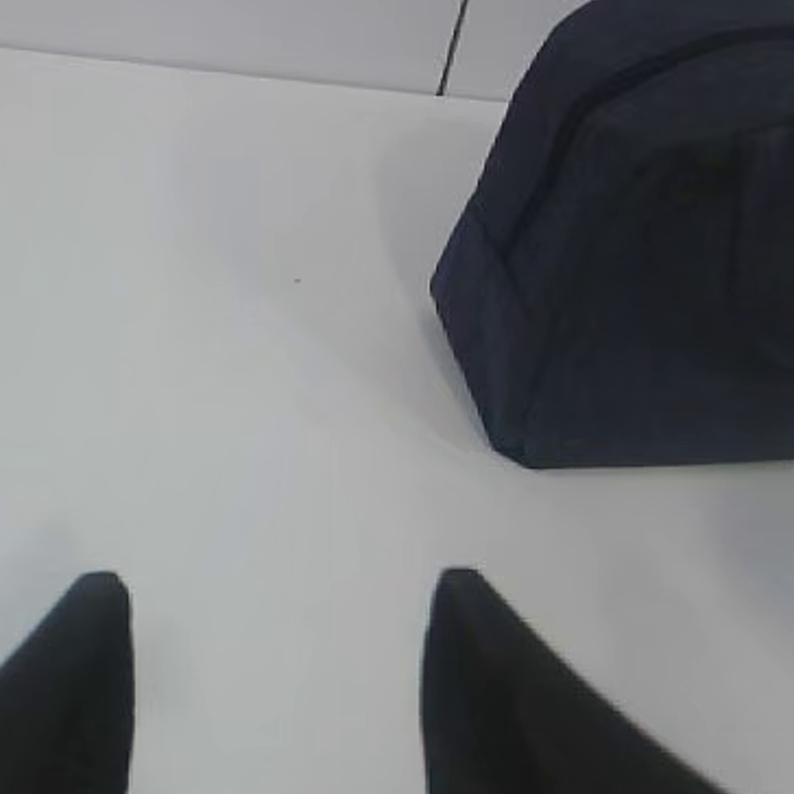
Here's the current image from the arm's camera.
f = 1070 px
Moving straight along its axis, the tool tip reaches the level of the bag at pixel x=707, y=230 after 10.2 inches.
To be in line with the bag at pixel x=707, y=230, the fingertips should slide 5.8 inches right.
